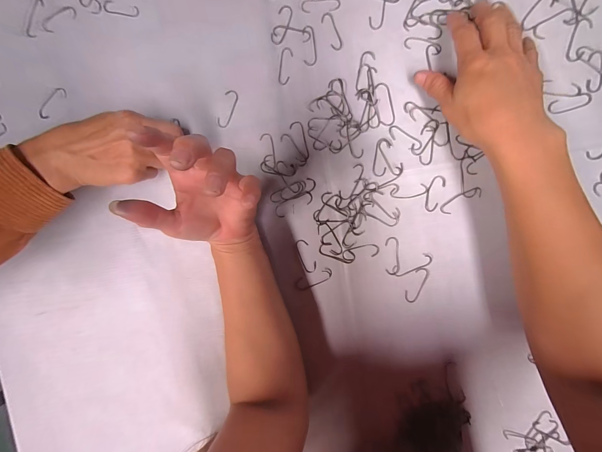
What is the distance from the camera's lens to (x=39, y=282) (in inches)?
13.87

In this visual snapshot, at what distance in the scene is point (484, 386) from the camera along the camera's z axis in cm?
31.9

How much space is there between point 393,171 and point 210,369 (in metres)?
0.33

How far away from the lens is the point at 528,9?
0.931ft

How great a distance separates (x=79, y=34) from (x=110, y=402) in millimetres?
466

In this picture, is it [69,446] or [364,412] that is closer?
[364,412]

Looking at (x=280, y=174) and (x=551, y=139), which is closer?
(x=551, y=139)

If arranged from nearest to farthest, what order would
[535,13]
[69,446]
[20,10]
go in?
1. [535,13]
2. [20,10]
3. [69,446]

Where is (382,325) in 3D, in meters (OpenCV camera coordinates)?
(0.097, 0.118, 0.324)

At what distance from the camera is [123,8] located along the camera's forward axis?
1.050ft

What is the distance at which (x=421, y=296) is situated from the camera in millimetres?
317

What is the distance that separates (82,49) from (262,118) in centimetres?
23.3

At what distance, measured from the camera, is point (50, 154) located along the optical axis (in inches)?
9.68

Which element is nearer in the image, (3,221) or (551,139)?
(551,139)

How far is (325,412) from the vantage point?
0.34 m

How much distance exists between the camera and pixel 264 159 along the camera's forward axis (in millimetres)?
320

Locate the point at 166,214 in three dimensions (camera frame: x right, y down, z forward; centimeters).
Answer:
(-10.8, -0.9, 22.0)

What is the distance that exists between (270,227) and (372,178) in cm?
13.1

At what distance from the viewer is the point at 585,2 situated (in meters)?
0.28

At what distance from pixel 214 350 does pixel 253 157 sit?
0.812 ft

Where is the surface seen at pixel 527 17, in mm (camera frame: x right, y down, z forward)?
(236, -218, 285)

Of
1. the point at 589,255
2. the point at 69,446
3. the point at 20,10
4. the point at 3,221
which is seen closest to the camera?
the point at 589,255

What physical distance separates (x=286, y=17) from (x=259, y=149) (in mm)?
148
